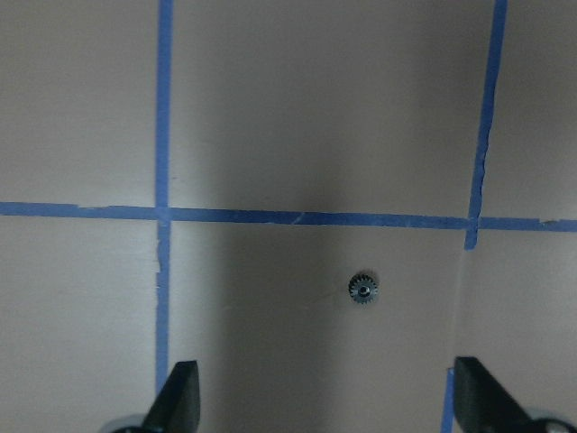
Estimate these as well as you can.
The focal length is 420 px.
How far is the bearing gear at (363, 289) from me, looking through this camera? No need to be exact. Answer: about 33 centimeters
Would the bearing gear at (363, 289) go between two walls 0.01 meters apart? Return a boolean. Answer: false
